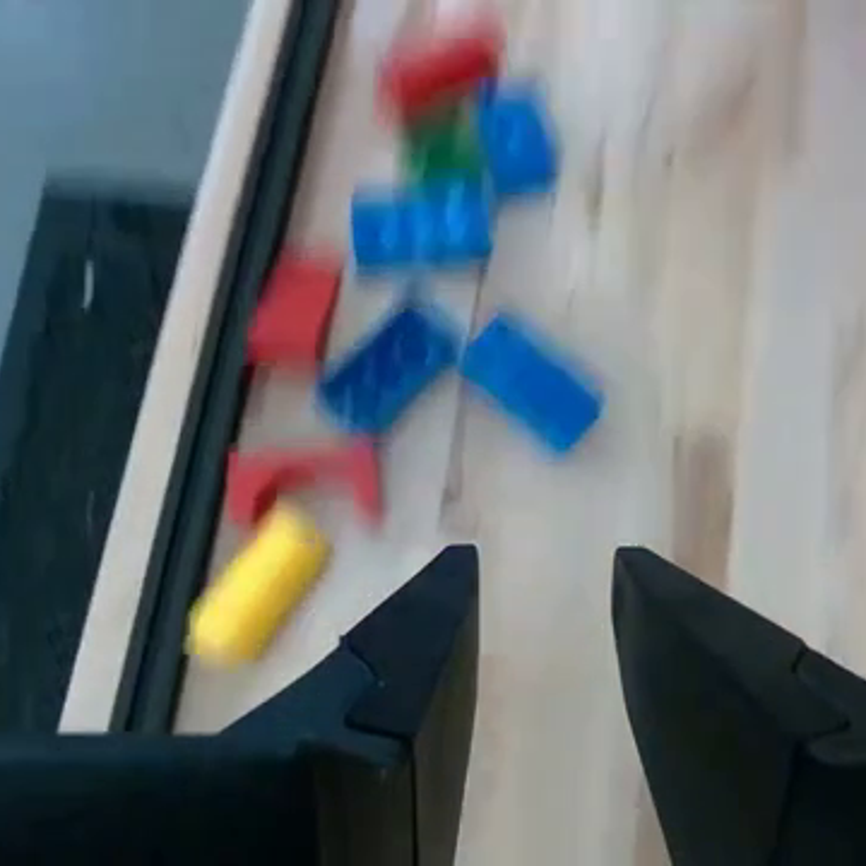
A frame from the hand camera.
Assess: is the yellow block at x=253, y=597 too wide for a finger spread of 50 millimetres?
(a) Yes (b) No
(b)
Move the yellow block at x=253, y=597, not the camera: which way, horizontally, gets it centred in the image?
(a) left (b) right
(b)
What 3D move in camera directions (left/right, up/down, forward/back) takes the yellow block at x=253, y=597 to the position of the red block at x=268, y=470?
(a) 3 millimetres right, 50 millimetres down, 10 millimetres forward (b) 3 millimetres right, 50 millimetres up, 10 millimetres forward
(b)
